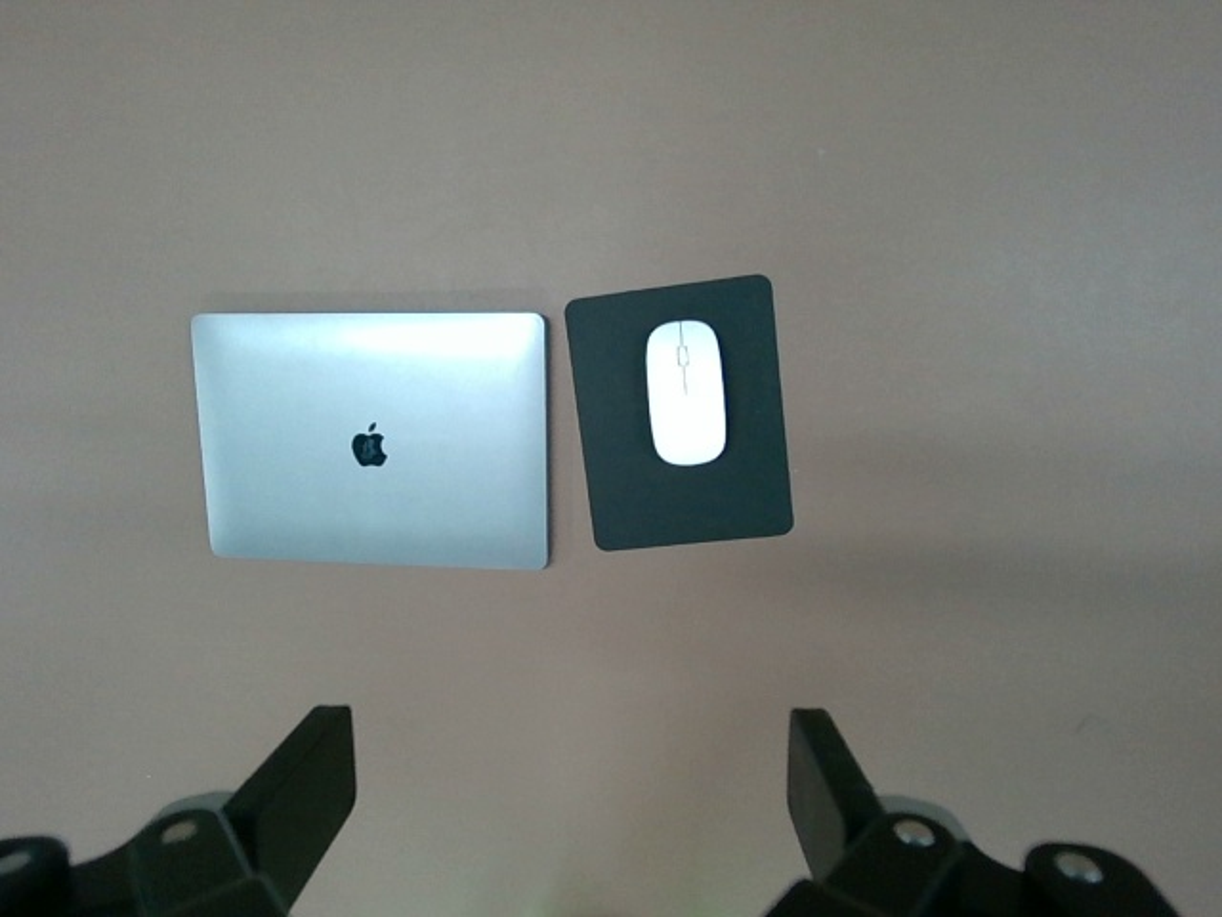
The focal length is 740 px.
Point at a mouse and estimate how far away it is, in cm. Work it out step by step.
Pixel: (684, 383)
Edge pixels: (681, 320), (689, 465)
Apparent size = sqrt((689 - 681)^2 + (465 - 320)^2) = 145 px
Actual size: about 11.3 cm
Depth = focal length * actual size / apparent size = 740 * 11.3 / 145 = 57.7 cm
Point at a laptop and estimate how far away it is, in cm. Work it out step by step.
Pixel: (367, 438)
Edge pixels: (201, 441), (545, 441)
Apparent size = 545 - 201 = 344 px
Actual size: about 30.2 cm
Depth = focal length * actual size / apparent size = 740 * 30.2 / 344 = 65.0 cm
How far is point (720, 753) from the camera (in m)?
0.641
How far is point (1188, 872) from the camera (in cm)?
61.7
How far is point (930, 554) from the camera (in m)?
0.596
